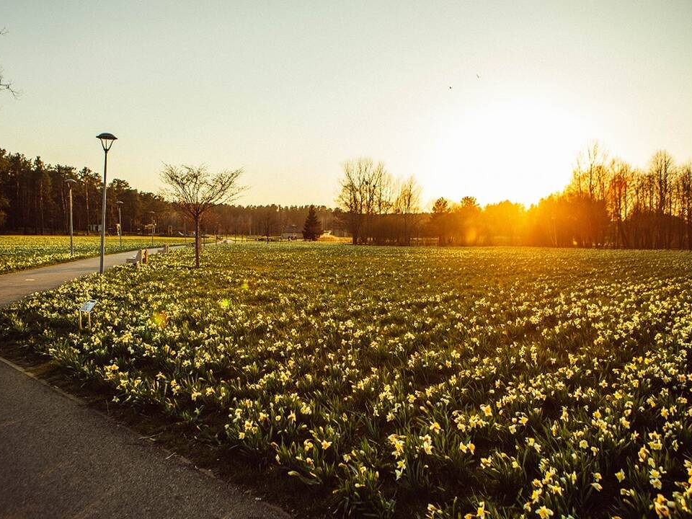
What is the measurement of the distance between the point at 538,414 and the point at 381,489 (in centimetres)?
197

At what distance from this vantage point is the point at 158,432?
4625mm

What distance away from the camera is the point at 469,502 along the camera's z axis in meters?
2.99

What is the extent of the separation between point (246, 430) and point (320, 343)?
3272 millimetres

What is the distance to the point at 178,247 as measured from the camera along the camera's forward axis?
51842 mm

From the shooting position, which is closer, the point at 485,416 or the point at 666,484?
the point at 666,484

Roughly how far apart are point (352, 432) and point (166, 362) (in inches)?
152

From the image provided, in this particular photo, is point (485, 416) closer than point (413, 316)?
Yes

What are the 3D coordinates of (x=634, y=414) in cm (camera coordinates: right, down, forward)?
(308, 165, 383)

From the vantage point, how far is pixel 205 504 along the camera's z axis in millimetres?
3344

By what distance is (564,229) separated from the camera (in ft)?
225

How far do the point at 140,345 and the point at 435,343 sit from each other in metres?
5.68

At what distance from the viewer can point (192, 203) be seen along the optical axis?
24176mm

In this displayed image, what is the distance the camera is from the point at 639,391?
14.6ft

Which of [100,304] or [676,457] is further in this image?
[100,304]

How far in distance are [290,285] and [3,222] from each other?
88.8 m

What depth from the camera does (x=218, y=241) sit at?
76.5m

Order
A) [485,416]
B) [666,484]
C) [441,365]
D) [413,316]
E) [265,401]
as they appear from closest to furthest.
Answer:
[666,484], [485,416], [265,401], [441,365], [413,316]

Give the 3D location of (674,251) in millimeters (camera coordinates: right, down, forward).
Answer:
(36801, -826, 40109)

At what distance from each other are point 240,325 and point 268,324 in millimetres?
652

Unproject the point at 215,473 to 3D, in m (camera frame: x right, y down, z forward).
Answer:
(-1.32, 2.18, 3.80)

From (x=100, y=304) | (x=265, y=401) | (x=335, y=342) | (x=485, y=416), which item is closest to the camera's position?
(x=485, y=416)

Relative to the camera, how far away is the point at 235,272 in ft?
68.4
